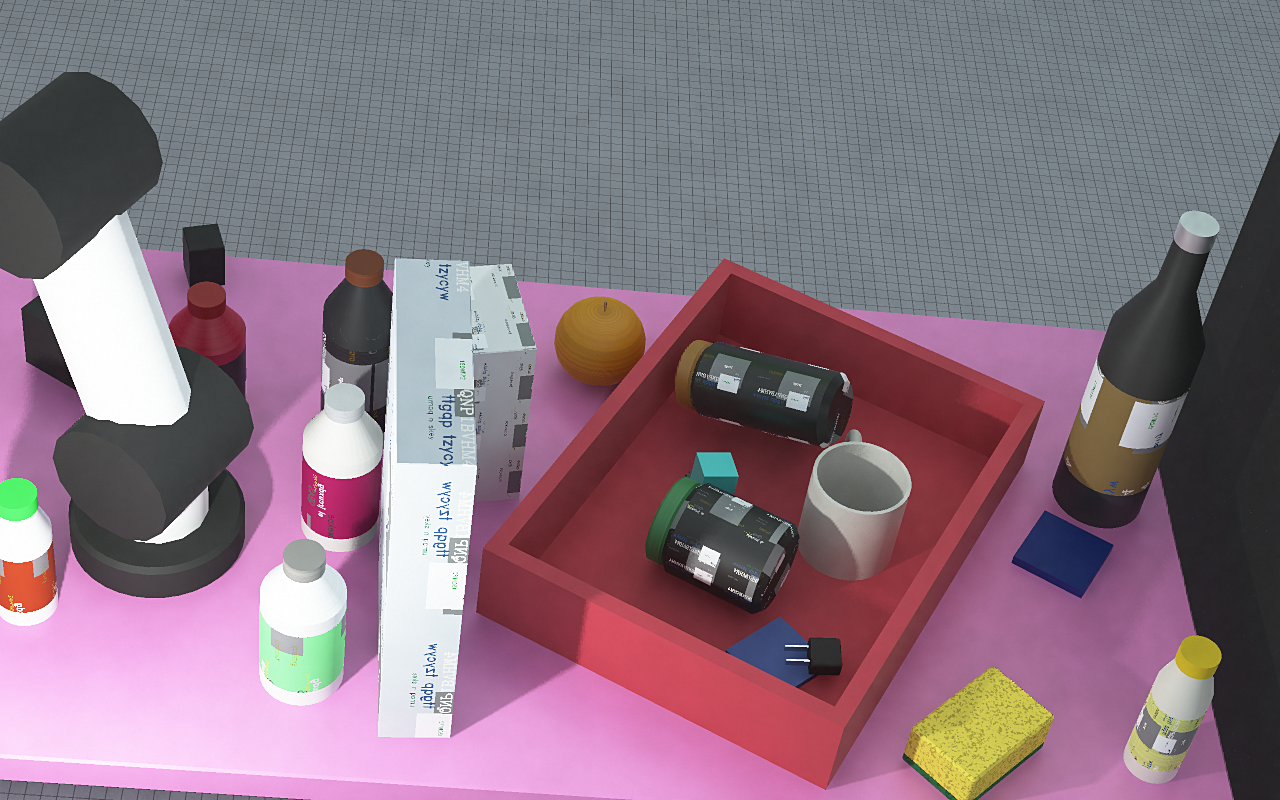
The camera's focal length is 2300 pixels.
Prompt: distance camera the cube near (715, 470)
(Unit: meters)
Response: About 1.83 m.

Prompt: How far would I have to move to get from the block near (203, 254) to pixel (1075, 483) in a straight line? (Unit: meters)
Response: About 0.76 m.

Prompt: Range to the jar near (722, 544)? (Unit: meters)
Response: About 1.75 m.

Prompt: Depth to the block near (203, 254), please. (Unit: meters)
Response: About 1.96 m.

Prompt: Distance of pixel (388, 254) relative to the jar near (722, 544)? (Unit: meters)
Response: About 1.34 m.

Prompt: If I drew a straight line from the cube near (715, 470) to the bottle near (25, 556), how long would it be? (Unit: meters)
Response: About 0.53 m.

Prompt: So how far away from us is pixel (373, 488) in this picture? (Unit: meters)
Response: About 1.76 m.

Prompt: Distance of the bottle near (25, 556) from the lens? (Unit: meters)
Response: About 1.65 m.

